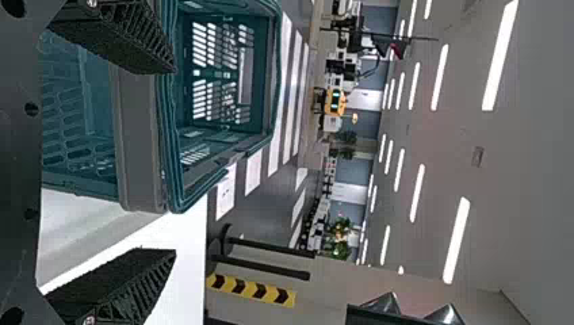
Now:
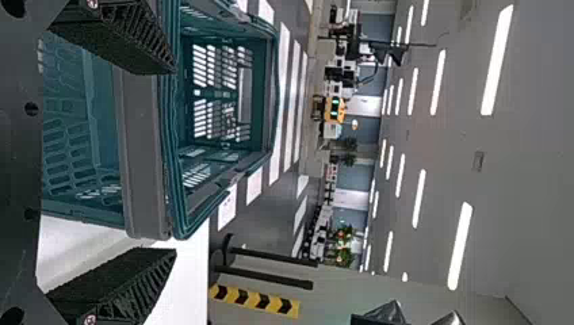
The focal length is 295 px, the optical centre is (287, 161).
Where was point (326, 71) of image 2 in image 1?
[328, 63]
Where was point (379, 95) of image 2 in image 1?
[380, 89]
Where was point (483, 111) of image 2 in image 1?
[485, 107]
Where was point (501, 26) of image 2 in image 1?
[505, 21]
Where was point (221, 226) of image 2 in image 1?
[219, 216]
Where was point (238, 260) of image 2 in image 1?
[236, 250]
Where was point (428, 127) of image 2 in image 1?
[429, 122]
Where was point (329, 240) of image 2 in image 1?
[327, 233]
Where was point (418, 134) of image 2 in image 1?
[419, 129]
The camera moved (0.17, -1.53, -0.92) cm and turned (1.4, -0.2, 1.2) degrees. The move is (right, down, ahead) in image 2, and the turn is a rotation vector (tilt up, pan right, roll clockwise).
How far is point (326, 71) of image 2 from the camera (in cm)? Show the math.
Match in image 1: (328, 63)
Lens distortion: small
Without the rotation = (328, 63) rotated by (-1.4, 0.2, -1.2) degrees = (327, 70)
Shift in x = 327 − 326 = 1 px, too small to triangulate
Depth ≈ 874.0 cm
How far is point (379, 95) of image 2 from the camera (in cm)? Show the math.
Match in image 1: (380, 89)
Lens distortion: small
Without the rotation = (380, 89) rotated by (-1.4, 0.2, -1.2) degrees = (379, 95)
Shift in x = 379 − 379 = 0 px, too small to triangulate
Depth ≈ 1225.6 cm
